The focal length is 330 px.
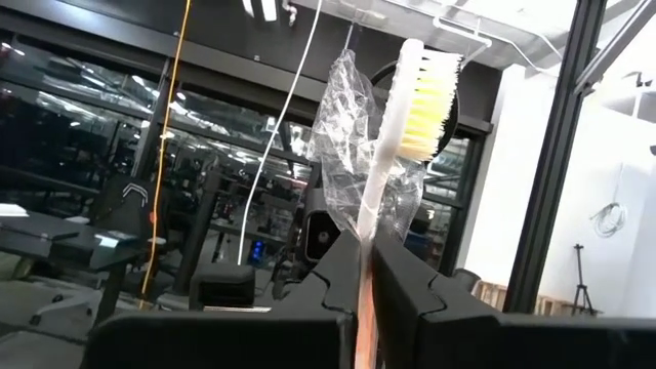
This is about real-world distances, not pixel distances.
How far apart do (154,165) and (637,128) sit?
171.21 inches

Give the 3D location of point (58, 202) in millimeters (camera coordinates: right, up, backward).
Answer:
(-2634, -142, -3174)

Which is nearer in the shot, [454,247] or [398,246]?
[398,246]

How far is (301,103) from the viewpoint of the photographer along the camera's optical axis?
3.394m

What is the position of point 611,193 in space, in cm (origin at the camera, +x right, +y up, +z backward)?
(238.5, -4.6, -279.2)

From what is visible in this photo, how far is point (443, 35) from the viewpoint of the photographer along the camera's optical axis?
316.2 centimetres

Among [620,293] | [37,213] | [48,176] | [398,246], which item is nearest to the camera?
[398,246]

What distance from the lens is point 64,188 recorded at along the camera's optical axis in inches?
125.92

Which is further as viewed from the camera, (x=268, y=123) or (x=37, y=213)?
(x=268, y=123)

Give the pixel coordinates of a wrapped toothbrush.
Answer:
(410, 123)

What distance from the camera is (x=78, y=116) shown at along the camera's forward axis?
3258 mm

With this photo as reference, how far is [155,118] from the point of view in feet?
10.689

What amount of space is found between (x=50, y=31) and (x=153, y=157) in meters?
1.516

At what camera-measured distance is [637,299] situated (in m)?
2.629

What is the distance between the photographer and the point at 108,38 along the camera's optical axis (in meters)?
3.162

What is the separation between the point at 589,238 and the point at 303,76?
3.008 meters

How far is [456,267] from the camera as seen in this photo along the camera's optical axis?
3.385m

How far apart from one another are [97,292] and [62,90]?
6.640ft
